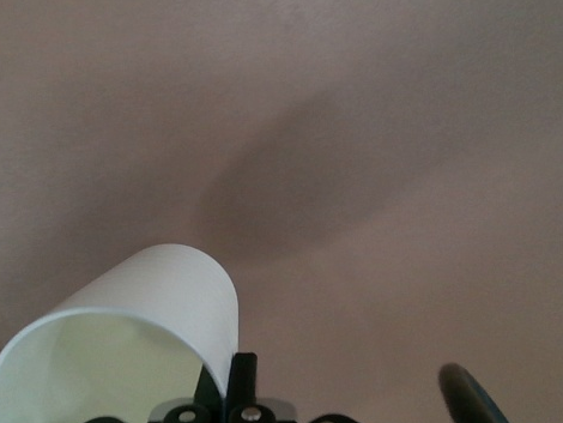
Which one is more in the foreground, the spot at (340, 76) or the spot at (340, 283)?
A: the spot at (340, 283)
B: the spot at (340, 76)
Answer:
B
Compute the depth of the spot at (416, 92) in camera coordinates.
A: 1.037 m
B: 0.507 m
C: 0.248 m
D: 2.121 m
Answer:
C
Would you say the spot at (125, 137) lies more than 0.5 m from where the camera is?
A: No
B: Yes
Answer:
A
